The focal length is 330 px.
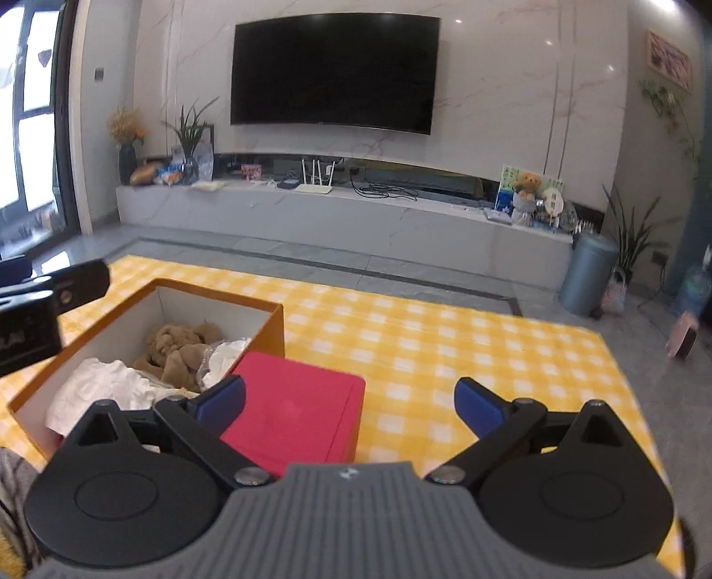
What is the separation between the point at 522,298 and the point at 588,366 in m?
1.117

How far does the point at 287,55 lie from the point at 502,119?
1205 mm

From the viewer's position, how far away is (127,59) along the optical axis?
1.597 m

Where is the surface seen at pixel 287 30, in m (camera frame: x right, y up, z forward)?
(-0.357, 1.464, 1.350)

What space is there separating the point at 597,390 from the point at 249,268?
146.4cm

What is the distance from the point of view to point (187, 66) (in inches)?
63.23

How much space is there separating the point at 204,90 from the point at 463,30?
1.593 meters

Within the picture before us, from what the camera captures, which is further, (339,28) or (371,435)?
(339,28)

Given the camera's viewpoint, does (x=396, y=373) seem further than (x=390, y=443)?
Yes

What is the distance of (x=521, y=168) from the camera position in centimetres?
155.0

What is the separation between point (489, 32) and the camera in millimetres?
1208

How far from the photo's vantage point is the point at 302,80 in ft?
4.907

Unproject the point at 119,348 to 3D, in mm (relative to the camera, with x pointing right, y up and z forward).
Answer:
(-296, -62, 344)

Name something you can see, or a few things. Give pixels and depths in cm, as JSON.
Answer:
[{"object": "checked counter", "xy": [445, 346], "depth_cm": 49.4}, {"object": "white cloth", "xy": [101, 388], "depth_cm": 27.1}]

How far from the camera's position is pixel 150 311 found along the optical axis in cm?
39.9

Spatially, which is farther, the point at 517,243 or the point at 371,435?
the point at 517,243

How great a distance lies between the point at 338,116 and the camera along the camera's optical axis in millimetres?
1567

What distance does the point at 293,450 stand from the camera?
0.659ft
